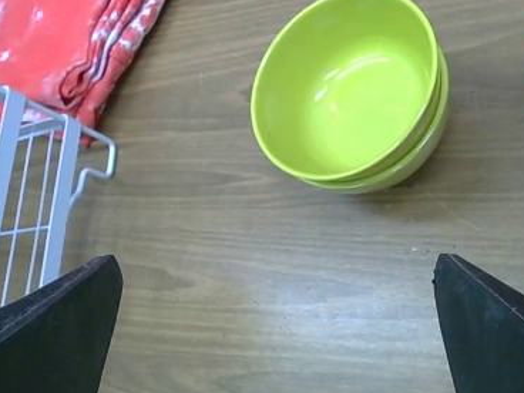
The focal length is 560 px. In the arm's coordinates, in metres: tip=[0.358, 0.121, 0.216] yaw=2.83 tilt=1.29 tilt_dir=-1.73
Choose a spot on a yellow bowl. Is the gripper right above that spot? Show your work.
Yellow bowl: pixel (345, 101)
Where the gripper would land: (446, 348)
Offset right in the picture ≈ -0.038 m
Offset up in the picture ≈ 0.147 m
Picture right, in the arm's axes = (cos(yaw), sin(yaw)) = (cos(2.83), sin(2.83)) = (-0.952, 0.307)
Picture up, in the arm's axes = (-sin(yaw), cos(yaw)) = (-0.307, -0.952)
Move = offset right × picture right + offset up × picture up = -0.038 × (-0.952, 0.307) + 0.147 × (-0.307, -0.952) = (-0.009, -0.152) m
New position = tip + move = (0.358, 0.121) + (-0.009, -0.152) = (0.349, -0.031) m
Length of the move = √((-0.009)² + (-0.152)²) = 0.152 m
Lined up (within 0.02 m)? 0.152 ≥ 0.02, so no
